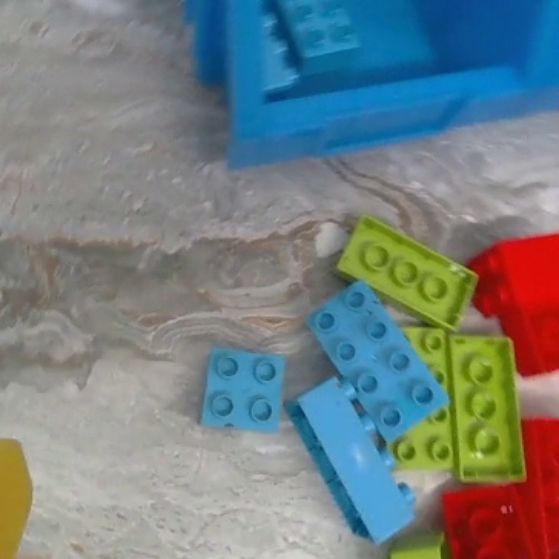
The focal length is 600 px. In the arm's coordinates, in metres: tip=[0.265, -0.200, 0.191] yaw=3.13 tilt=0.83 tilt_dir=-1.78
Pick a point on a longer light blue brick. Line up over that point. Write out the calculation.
Longer light blue brick: pixel (377, 358)
Where the gripper would land: (208, 472)
Gap right in the picture ≈ 0.066 m
Gap up in the picture ≈ 0.046 m
Picture right, in the arm's axes = (cos(yaw), sin(yaw)) = (cos(3.13), sin(3.13)) = (-1.000, 0.012)
Picture up, in the arm's axes = (-sin(yaw), cos(yaw)) = (-0.012, -1.000)
Move = gap right × picture right + gap up × picture up = 0.066 × (-1.000, 0.012) + 0.046 × (-0.012, -1.000) = (-0.067, -0.045) m
Target = tip + move = (0.265, -0.200) + (-0.067, -0.045) = (0.198, -0.245) m
Length of the move = √((-0.067)² + (-0.045)²) = 0.081 m
Lined up to begin with (within 0.02 m)? 0.081 ≥ 0.02, so no
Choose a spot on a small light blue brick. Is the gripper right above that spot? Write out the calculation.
Small light blue brick: pixel (246, 389)
Where the gripper would land: (208, 472)
Gap right in the picture ≈ 0.013 m
Gap up in the picture ≈ 0.033 m
Picture right, in the arm's axes = (cos(yaw), sin(yaw)) = (cos(3.13), sin(3.13)) = (-1.000, 0.012)
Picture up, in the arm's axes = (-sin(yaw), cos(yaw)) = (-0.012, -1.000)
Move = gap right × picture right + gap up × picture up = 0.013 × (-1.000, 0.012) + 0.033 × (-0.012, -1.000) = (-0.013, -0.033) m
Target = tip + move = (0.265, -0.200) + (-0.013, -0.033) = (0.252, -0.233) m
Length of the move = √((-0.013)² + (-0.033)²) = 0.035 m
Lined up (within 0.02 m)? 0.035 ≥ 0.02, so no
